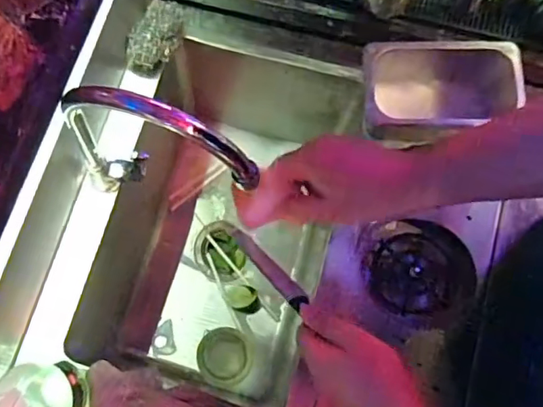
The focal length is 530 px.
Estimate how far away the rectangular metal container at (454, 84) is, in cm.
64.8
